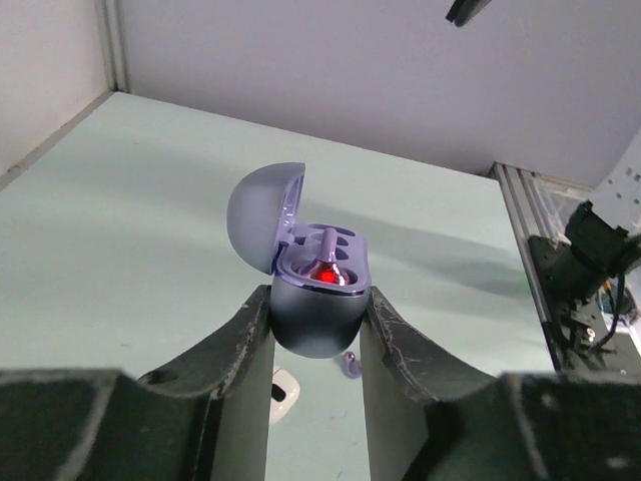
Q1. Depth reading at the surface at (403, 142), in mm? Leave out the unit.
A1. 821

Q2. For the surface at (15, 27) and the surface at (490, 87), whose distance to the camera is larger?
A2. surface at (490, 87)

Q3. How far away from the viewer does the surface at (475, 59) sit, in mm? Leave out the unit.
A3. 705

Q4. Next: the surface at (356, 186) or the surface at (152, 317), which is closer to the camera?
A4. surface at (152, 317)

